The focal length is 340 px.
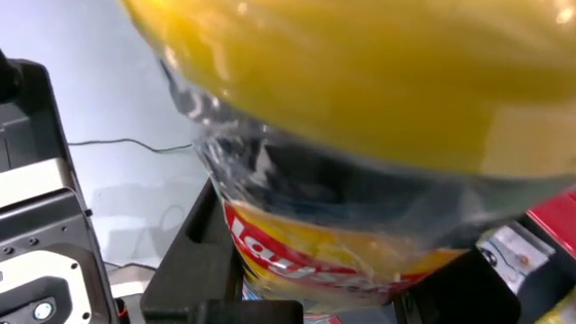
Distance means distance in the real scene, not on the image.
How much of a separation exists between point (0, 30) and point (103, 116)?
0.762 meters

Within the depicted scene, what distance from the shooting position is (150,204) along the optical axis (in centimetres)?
123.7

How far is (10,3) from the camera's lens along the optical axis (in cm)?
168.0

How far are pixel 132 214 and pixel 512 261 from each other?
1.138m

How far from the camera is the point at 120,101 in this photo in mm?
1446

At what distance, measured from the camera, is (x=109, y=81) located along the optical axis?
4.904 feet

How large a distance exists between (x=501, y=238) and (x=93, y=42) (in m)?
1.790

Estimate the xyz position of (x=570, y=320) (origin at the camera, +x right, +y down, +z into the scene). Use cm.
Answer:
(51.4, 28.9, 63.3)

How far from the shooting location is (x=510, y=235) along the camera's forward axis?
2.156 ft

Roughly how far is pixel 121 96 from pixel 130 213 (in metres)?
0.554

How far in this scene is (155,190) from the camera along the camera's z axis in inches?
49.61

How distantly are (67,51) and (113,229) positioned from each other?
0.942 meters

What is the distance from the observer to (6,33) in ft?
5.210

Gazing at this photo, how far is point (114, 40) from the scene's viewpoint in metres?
1.609

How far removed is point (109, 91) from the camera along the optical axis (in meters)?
1.471

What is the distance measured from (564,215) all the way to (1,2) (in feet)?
7.682

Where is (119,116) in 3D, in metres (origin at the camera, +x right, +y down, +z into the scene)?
(-0.709, -0.190, 1.410)

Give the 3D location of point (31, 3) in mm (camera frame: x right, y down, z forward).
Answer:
(-1313, -814, 1699)
